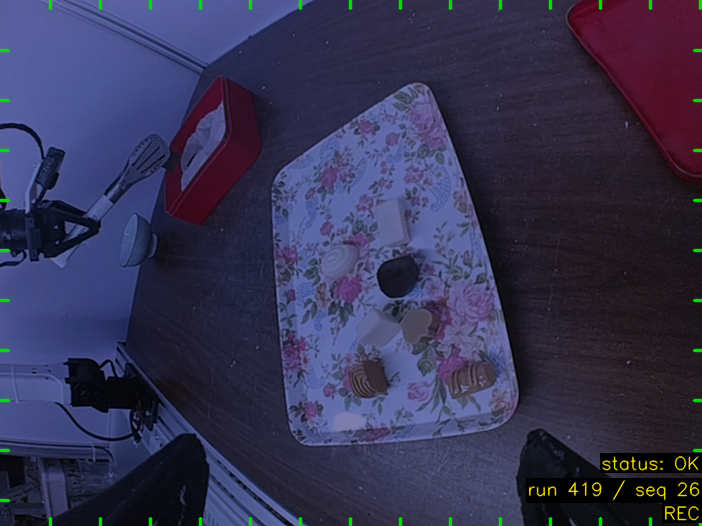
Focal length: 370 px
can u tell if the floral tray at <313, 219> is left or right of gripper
left
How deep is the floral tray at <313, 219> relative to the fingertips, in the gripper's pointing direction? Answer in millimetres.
302 mm
